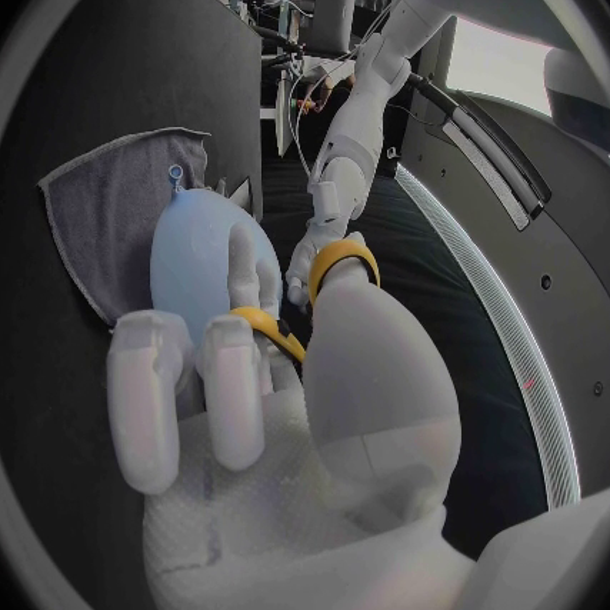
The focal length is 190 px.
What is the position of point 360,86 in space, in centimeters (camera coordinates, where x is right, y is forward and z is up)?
(11.1, 28.1, 35.2)

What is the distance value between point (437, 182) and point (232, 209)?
2.376 meters

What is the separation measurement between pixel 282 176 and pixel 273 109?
0.776m

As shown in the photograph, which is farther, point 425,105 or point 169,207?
point 425,105

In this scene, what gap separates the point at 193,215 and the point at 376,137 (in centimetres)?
29.5

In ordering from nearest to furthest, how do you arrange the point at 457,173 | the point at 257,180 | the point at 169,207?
1. the point at 169,207
2. the point at 257,180
3. the point at 457,173

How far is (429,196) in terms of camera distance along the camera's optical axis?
6.030ft

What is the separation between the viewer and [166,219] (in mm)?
154

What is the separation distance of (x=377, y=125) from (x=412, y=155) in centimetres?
269.2

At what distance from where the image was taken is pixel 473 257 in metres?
1.256

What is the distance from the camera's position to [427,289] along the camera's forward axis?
120.8cm

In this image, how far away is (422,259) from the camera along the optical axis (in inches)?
55.76

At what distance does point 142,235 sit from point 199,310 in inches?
4.89

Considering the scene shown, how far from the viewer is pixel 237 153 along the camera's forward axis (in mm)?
444

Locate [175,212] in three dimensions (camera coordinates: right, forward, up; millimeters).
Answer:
(-126, 154, 71)

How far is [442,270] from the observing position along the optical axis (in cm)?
136.7

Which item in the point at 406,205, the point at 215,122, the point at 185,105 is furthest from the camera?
the point at 406,205

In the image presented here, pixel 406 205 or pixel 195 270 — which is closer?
pixel 195 270

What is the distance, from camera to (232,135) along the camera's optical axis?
15.29 inches

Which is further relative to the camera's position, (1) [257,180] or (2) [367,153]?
(1) [257,180]

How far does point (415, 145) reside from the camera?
2007mm

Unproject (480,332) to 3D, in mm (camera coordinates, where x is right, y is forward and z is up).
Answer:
(1252, 1029, -165)

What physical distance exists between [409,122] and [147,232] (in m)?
3.248
